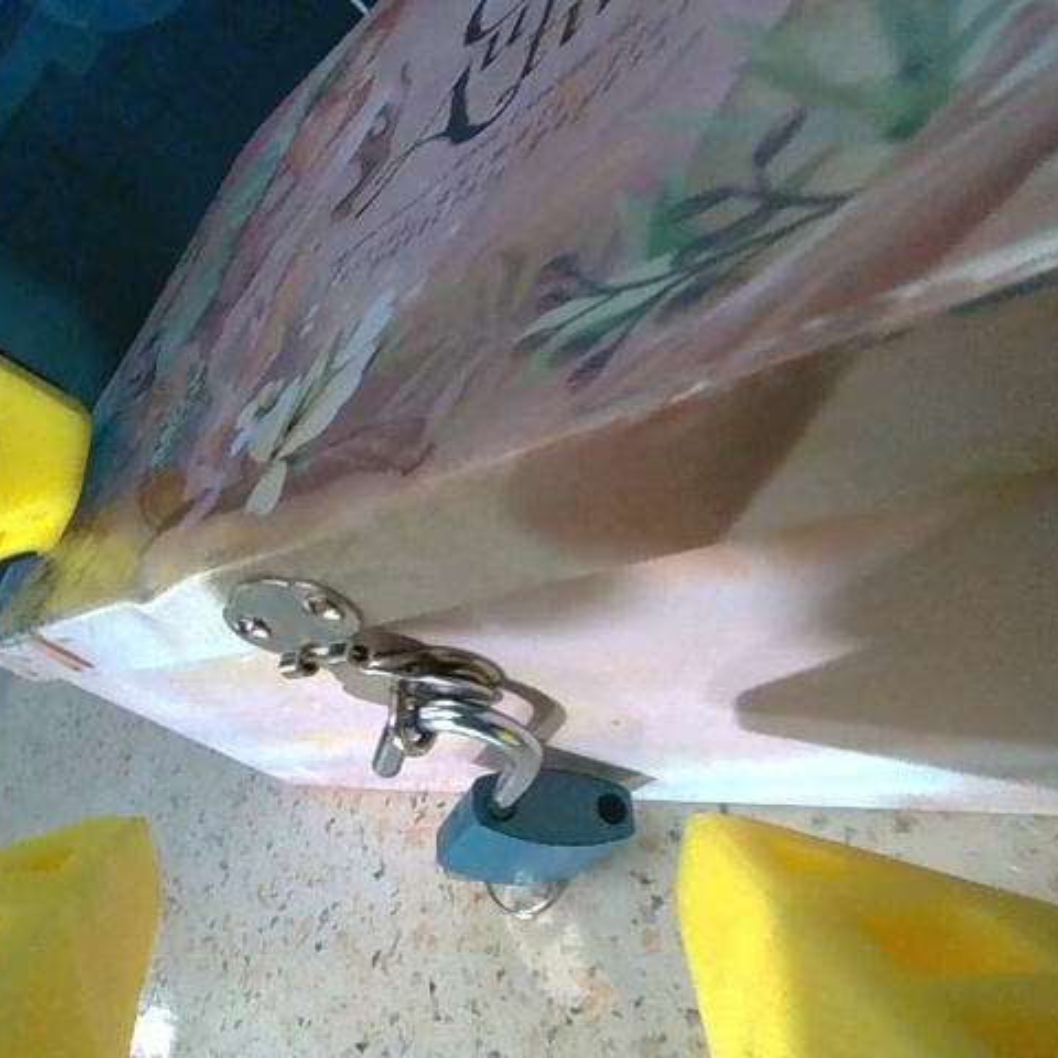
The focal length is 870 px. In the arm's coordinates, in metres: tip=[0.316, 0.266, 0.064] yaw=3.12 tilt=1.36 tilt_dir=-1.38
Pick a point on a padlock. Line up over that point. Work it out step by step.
Padlock: at (536, 825)
Where the gripper would land: (694, 992)
Offset right in the image ~ -0.007 m
Offset up in the image ~ 0.020 m
Image right, in the arm's axes = (cos(yaw), sin(yaw)) = (cos(3.12), sin(3.12)) = (-1.000, 0.022)
Image up, in the arm's axes = (-sin(yaw), cos(yaw)) = (-0.022, -1.000)
Move = offset right * image right + offset up * image up = -0.007 * (-1.000, 0.022) + 0.020 * (-0.022, -1.000) = (0.007, -0.020) m
Target = tip + move = (0.316, 0.266) + (0.007, -0.020) = (0.323, 0.246) m
Length of the move = sqrt(0.007**2 + (-0.020)**2) = 0.021 m
Lined up before moving (within 0.02 m)? 0.021 >= 0.02, so no
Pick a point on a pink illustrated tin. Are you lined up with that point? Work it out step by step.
Pink illustrated tin: at (620, 287)
Where the gripper would land: (694, 992)
Offset right in the image ~ 0.051 m, after correcting for the viewing angle (in raw pixels, the point is left of the landing spot)
Offset up in the image ~ 0.018 m
Image right, in the arm's axes = (cos(yaw), sin(yaw)) = (cos(3.12), sin(3.12)) = (-1.000, 0.022)
Image up, in the arm's axes = (-sin(yaw), cos(yaw)) = (-0.022, -1.000)
Move = offset right * image right + offset up * image up = 0.051 * (-1.000, 0.022) + 0.018 * (-0.022, -1.000) = (-0.051, -0.017) m
Target = tip + move = (0.316, 0.266) + (-0.051, -0.017) = (0.265, 0.249) m
Length of the move = sqrt((-0.051)**2 + (-0.017)**2) = 0.054 m
Lined up (within 0.02 m)? 0.054 >= 0.02, so no
